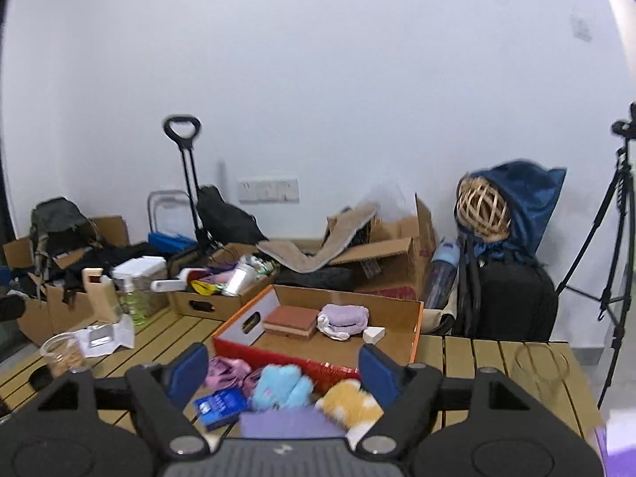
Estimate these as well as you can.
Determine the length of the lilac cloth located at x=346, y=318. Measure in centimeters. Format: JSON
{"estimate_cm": 7.7}
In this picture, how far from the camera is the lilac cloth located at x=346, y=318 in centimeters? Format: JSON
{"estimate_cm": 61.4}
